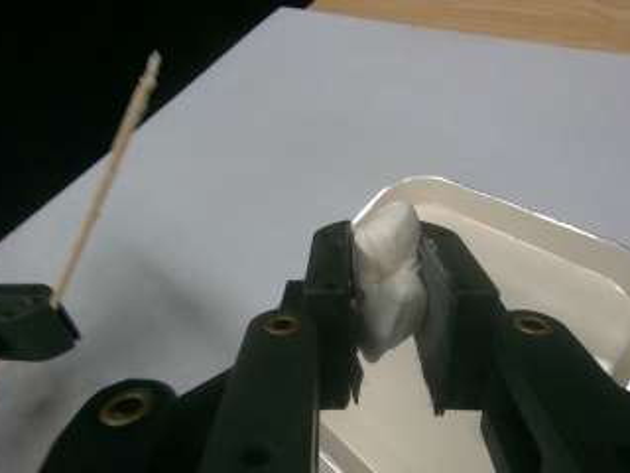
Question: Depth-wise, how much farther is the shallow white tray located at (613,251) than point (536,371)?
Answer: 12.4 cm

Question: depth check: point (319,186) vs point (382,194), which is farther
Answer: point (319,186)

